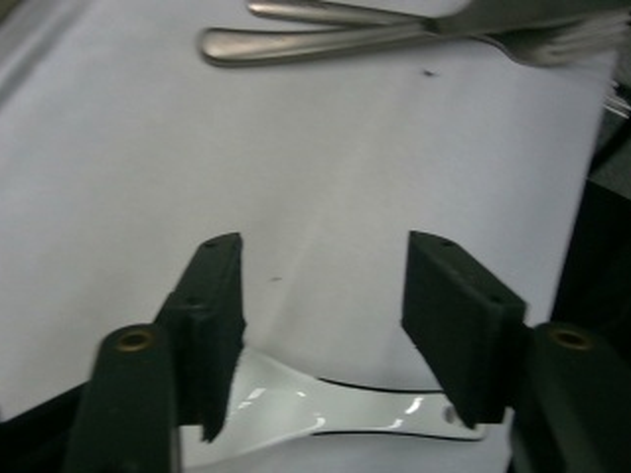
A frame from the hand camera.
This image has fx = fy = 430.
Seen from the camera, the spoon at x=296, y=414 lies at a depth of 14.3 centimetres.
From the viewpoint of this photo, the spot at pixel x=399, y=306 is 17.4 centimetres away.
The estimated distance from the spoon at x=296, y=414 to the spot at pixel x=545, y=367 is 9.7 centimetres.
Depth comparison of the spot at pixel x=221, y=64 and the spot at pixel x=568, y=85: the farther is the spot at pixel x=568, y=85.
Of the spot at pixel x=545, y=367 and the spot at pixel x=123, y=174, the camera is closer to the spot at pixel x=545, y=367.
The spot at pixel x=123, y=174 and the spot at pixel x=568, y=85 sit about 22.3 centimetres from each other.
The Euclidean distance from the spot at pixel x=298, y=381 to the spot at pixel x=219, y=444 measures 3.5 centimetres.
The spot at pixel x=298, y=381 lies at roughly 14.6 centimetres from the camera.
